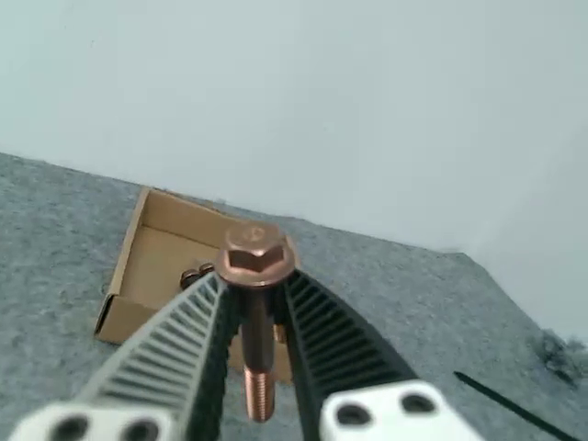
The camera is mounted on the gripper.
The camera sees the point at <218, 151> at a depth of 456 millimetres.
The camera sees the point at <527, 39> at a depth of 497 millimetres.
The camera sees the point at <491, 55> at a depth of 496 millimetres.
